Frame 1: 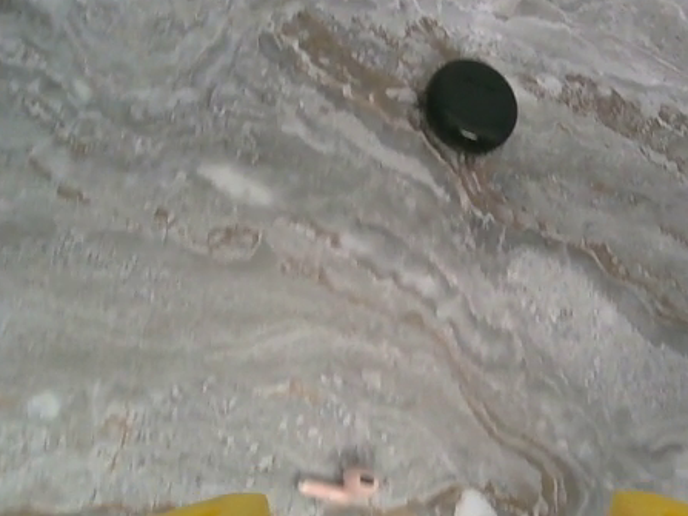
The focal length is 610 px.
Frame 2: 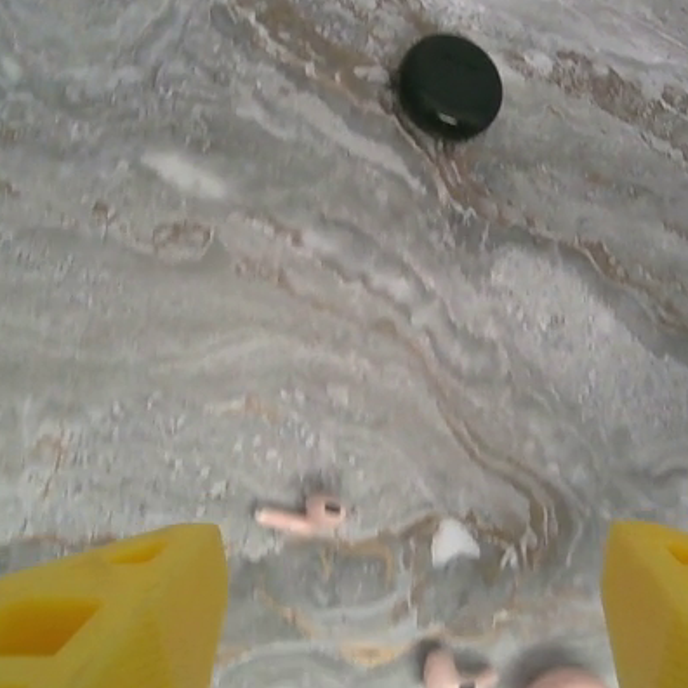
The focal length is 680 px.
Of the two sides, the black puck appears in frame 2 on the right.
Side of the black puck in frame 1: right.
